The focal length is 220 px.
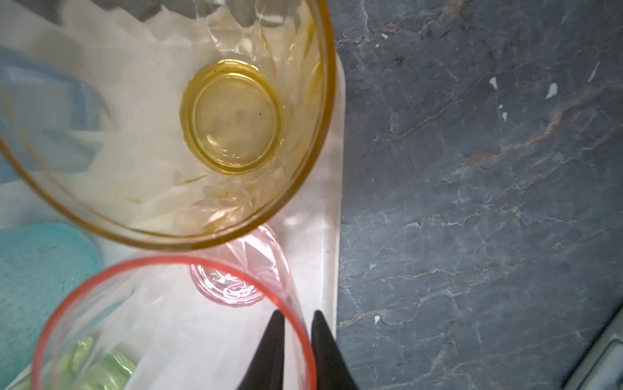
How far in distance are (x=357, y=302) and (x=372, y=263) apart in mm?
33

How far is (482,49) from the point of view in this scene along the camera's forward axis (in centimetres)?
14.9

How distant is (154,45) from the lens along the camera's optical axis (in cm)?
12.8

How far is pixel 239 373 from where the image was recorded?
0.17 meters

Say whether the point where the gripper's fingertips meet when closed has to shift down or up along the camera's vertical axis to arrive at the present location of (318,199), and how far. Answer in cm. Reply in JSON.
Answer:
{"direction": "up", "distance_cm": 4.8}

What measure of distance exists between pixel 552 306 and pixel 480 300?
0.07 m

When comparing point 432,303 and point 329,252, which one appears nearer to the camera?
point 329,252

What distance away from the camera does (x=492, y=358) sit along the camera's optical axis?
0.654 feet

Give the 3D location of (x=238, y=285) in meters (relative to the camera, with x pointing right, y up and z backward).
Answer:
(-0.043, -0.061, -0.158)

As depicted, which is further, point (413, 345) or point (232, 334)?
point (413, 345)

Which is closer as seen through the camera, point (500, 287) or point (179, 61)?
point (179, 61)

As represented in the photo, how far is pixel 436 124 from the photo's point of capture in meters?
0.16

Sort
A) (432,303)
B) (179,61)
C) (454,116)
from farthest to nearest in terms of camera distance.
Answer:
(432,303) > (454,116) > (179,61)

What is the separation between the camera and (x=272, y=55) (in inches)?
5.29

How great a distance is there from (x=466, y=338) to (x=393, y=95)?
206 mm

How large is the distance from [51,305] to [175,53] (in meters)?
0.14

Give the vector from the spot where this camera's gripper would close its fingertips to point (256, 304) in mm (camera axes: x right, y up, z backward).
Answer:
(-30, -26, -69)

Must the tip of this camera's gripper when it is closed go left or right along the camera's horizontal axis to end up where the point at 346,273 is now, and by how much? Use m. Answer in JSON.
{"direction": "right", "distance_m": 0.039}

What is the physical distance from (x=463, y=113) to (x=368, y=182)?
0.08m

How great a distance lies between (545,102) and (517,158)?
4.0 cm

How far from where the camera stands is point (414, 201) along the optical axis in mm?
165

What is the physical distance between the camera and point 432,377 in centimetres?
19.8

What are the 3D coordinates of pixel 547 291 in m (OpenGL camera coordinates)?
(0.218, -0.078, -0.191)

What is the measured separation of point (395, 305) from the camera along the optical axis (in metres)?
0.18

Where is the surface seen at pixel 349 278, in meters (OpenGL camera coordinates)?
(0.041, -0.061, -0.172)

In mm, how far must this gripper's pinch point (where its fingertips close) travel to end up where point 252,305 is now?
81

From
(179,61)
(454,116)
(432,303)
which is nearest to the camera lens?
(179,61)
